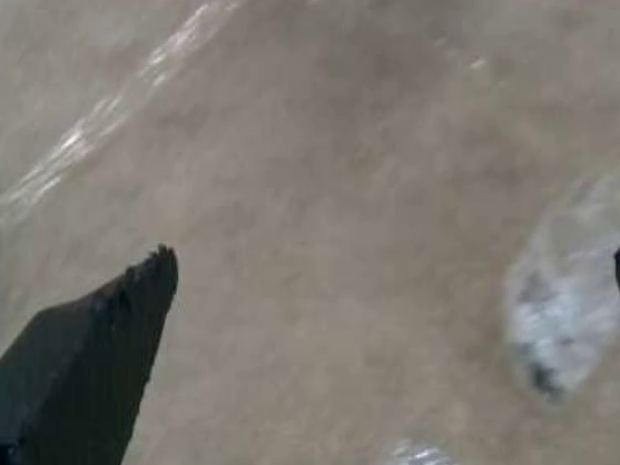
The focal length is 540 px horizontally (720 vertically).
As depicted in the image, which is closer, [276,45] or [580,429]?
[580,429]

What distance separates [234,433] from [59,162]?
0.280m

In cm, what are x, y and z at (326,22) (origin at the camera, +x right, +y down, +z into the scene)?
(2.0, -16.5, 58.4)

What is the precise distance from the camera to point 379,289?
42.7cm

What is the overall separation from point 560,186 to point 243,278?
27.2cm

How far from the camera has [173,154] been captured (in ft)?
1.722

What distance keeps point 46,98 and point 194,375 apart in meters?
0.307

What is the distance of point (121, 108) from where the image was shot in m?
0.561

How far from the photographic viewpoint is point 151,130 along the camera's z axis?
54.3cm

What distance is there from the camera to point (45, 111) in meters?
0.574

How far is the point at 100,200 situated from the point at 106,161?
0.036m

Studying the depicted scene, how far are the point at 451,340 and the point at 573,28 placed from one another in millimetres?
300

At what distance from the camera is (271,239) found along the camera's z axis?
0.465 meters

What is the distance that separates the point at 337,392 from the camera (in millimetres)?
393

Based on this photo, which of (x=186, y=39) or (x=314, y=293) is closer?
(x=314, y=293)

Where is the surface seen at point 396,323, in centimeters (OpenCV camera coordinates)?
(6.8, 5.2, 41.2)

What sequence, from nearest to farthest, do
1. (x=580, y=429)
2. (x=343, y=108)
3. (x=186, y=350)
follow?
(x=580, y=429)
(x=186, y=350)
(x=343, y=108)

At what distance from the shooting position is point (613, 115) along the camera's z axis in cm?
47.6

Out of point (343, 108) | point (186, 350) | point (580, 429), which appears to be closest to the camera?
point (580, 429)

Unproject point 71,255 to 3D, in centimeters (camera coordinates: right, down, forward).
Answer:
(-20.1, 1.5, 48.4)

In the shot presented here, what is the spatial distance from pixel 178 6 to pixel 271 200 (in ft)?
0.799

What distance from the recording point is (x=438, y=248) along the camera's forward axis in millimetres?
437

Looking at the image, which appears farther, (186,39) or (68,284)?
(186,39)
